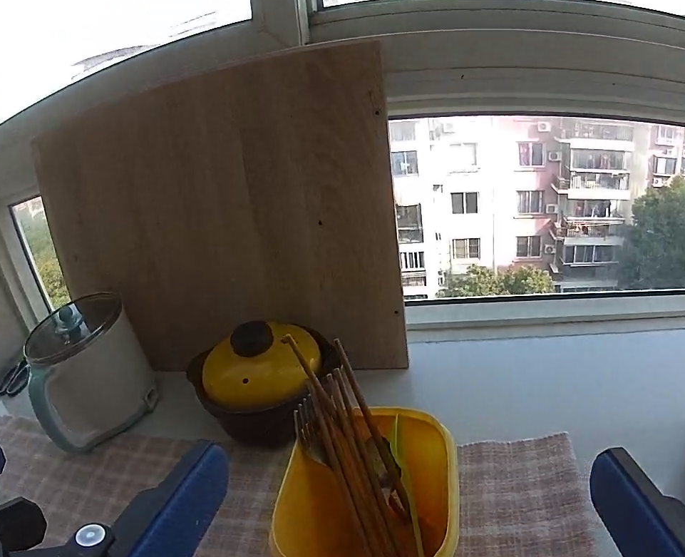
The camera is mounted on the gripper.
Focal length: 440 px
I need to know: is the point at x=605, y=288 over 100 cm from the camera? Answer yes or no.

No.

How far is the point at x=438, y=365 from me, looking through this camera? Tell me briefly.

Depth: 57.2 cm.

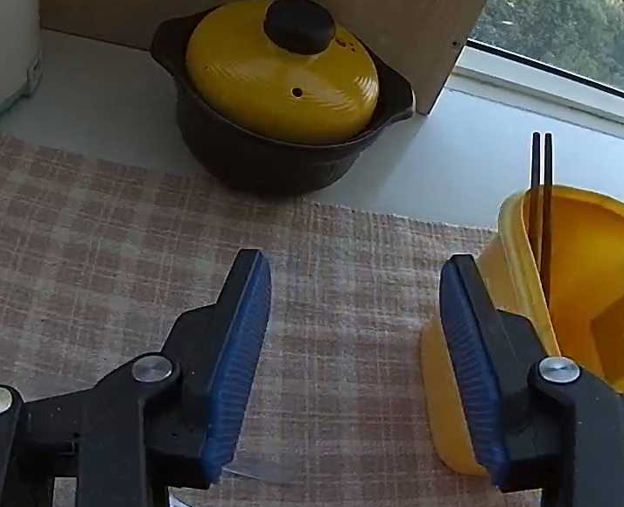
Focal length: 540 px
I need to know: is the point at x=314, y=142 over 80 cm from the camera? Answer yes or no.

No.

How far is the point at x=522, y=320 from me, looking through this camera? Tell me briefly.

Depth: 9.6 cm.

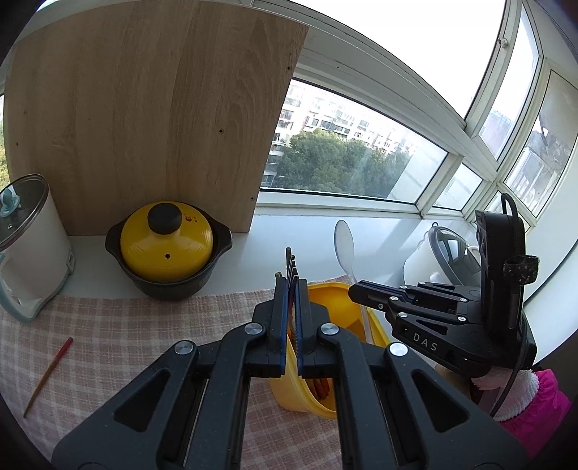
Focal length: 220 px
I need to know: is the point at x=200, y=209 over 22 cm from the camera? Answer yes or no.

Yes.

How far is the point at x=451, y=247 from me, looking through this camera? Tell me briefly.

Depth: 44.9 cm.

